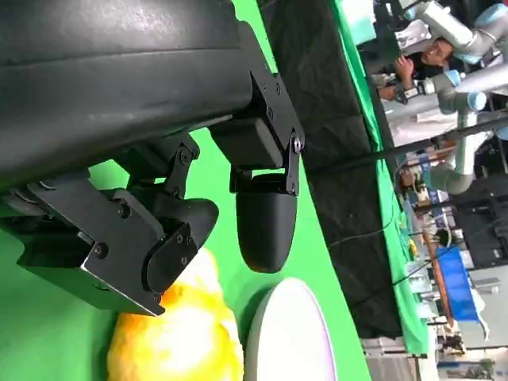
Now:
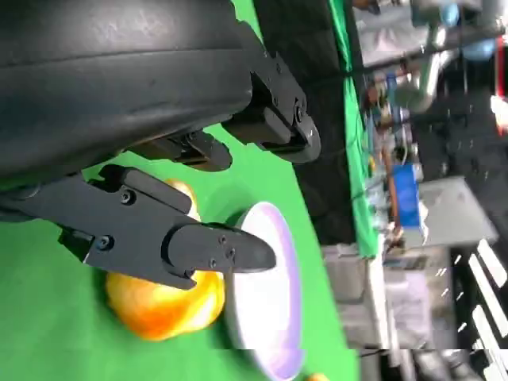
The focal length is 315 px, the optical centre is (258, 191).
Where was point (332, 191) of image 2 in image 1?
[371, 275]
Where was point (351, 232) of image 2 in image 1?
[395, 323]
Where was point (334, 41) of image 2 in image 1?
[364, 125]
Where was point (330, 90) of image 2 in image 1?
[363, 170]
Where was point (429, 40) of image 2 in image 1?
[459, 124]
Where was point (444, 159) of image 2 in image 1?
[495, 244]
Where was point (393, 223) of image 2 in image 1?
[444, 316]
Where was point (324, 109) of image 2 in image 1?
[357, 189]
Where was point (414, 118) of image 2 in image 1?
[455, 202]
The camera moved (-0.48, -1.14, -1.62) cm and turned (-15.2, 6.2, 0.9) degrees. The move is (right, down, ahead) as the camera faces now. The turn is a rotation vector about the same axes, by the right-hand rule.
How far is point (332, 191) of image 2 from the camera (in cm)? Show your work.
In image 1: (371, 275)
Lens distortion: small
With the camera's turn undone = (371, 275) rotated by (15.2, -6.2, -0.9) degrees = (331, 187)
Shift in y = 187 − 191 = -4 px, too small to triangulate
Estimated depth ≈ 108.3 cm
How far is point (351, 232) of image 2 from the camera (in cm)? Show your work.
In image 1: (395, 323)
Lens distortion: small
With the camera's turn undone = (395, 323) rotated by (15.2, -6.2, -0.9) degrees = (350, 228)
Shift in y = 228 − 232 = -4 px, too small to triangulate
Estimated depth ≈ 114.1 cm
